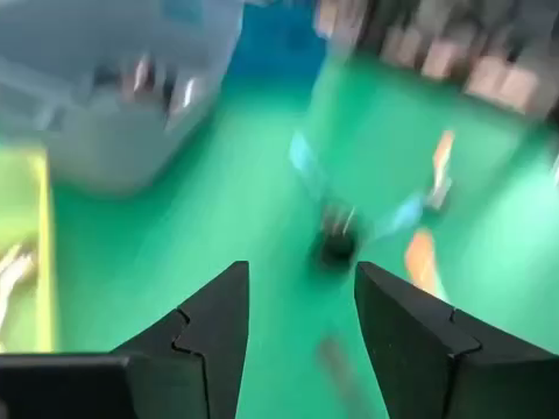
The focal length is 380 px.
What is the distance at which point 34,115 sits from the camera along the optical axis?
28.5 cm

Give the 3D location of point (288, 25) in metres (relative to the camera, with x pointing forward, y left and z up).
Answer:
(0.657, -0.014, 0.321)

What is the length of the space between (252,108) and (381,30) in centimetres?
33.0

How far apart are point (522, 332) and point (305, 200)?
0.247 m

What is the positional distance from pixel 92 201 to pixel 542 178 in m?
0.614

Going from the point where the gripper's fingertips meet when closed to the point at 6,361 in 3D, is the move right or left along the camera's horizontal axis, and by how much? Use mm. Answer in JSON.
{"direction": "left", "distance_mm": 33}

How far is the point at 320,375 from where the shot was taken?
287 millimetres

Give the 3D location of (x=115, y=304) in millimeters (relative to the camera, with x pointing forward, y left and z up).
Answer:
(288, 128, -74)

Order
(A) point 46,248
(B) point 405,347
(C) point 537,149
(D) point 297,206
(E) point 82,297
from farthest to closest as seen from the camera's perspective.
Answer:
(C) point 537,149 > (D) point 297,206 > (E) point 82,297 > (A) point 46,248 > (B) point 405,347

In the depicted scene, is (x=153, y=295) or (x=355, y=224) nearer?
(x=153, y=295)

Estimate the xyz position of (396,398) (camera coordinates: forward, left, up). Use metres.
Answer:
(0.081, -0.025, -0.040)

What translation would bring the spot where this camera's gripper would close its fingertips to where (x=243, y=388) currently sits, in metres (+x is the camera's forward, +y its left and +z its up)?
(0.158, 0.032, -0.108)

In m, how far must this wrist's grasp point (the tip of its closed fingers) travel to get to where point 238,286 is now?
0.028

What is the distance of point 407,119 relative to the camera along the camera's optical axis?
59.7cm

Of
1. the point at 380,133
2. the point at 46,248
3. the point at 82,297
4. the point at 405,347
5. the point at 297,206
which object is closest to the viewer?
the point at 405,347

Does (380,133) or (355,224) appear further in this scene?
(380,133)

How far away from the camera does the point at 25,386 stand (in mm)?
35

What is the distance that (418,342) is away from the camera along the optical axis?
71mm

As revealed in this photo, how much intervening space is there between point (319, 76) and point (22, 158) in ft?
1.542

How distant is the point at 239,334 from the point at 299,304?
0.249m

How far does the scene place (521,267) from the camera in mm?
429

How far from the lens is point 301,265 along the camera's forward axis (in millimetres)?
356

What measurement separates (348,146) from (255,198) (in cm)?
17.6

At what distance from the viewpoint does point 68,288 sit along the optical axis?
0.288m

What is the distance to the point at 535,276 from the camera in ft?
1.392

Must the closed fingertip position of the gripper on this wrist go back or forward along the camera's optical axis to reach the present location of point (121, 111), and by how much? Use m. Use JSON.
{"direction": "forward", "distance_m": 0.162}

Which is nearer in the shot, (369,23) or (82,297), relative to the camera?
(82,297)
